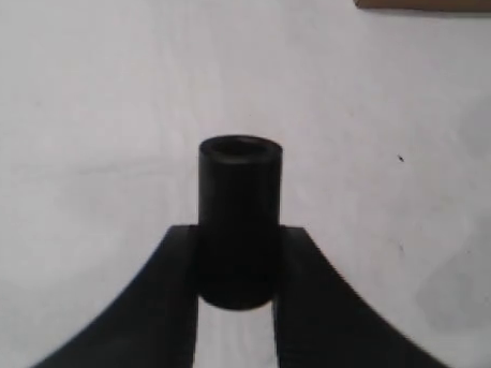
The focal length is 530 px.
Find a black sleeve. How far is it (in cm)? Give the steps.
Pixel: (239, 215)
Edges: (238, 309), (239, 135)
Span in the image = sqrt((239 - 238)**2 + (309 - 135)**2) = 174 px
Actual span ~ 3.8 cm
Distance = focal length * actual span / span in the image = 530 * 3.8 / 174 = 11.6 cm
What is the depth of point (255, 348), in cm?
25.6
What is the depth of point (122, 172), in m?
0.289
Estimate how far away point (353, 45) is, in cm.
37.8
